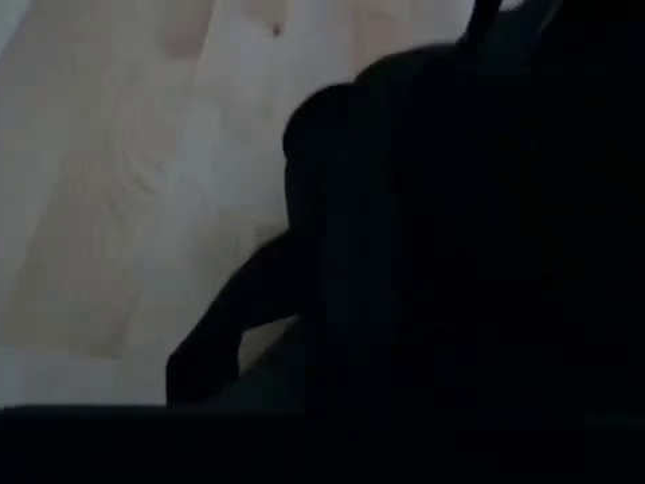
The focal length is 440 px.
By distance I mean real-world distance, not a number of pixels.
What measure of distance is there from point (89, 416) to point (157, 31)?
241 mm

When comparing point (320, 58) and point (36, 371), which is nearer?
point (36, 371)

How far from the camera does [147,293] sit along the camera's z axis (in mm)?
168

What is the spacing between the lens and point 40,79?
194 mm

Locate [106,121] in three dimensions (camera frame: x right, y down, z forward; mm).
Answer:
(-99, -55, 195)

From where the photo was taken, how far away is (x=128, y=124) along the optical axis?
0.650ft

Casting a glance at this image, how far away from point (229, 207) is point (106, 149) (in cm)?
5.9

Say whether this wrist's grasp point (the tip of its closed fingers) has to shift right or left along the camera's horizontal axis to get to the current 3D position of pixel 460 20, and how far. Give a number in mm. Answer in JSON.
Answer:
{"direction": "right", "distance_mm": 92}

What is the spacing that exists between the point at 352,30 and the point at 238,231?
0.17 metres

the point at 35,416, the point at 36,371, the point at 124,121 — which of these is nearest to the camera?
the point at 35,416

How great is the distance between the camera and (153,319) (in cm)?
16.5

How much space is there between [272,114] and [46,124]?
0.341 ft

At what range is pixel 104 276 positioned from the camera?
0.544ft

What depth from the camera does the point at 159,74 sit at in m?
0.22

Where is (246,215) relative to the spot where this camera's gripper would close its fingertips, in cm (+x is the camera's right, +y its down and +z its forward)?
(-4.1, -3.1, 8.7)

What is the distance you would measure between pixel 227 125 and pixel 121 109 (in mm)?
50

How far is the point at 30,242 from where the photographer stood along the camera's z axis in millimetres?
162

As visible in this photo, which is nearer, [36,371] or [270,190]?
[36,371]

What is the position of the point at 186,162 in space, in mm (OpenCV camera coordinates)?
(-63, -37, 198)

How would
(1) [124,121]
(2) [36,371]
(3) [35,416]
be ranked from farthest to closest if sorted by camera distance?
(1) [124,121]
(2) [36,371]
(3) [35,416]

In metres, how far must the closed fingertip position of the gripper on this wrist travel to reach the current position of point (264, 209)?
0.10

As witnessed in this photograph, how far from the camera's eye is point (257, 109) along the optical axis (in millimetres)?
225

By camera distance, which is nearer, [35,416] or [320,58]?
[35,416]

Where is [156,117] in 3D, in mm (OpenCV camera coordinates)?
(-79, -59, 204)

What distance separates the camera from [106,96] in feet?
0.66

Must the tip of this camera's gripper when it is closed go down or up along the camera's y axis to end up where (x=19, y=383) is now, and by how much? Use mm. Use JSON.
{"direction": "down", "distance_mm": 28}

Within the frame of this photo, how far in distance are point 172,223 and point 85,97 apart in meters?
0.08
